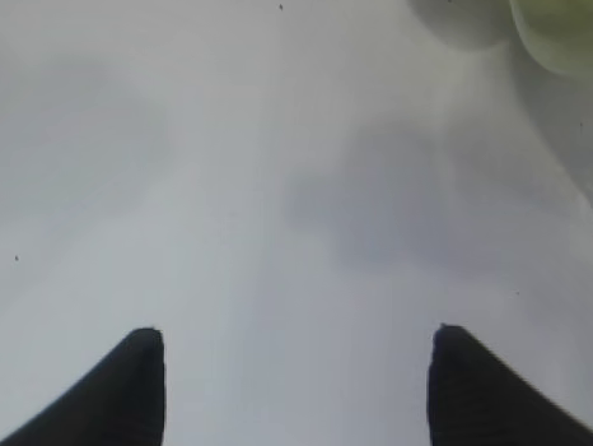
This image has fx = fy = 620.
**Question:** Which lies at a shorter distance from the camera: the spot at pixel <532, 63> or the spot at pixel <85, 423>?
**Answer:** The nearer one is the spot at pixel <85, 423>.

**Question:** How far from the camera would you say the spot at pixel <482, 293> is in cm?
**Answer:** 26.3 cm.

**Question:** how far away is the spot at pixel <564, 250> from the camera in this shot
Report lengths in cm.
**Answer:** It's roughly 26.8 cm from the lens.

**Question:** Between the spot at pixel <85, 423> and the spot at pixel <1, 182>, what's the distance in cm?
**Answer:** Estimated: 19.1 cm.

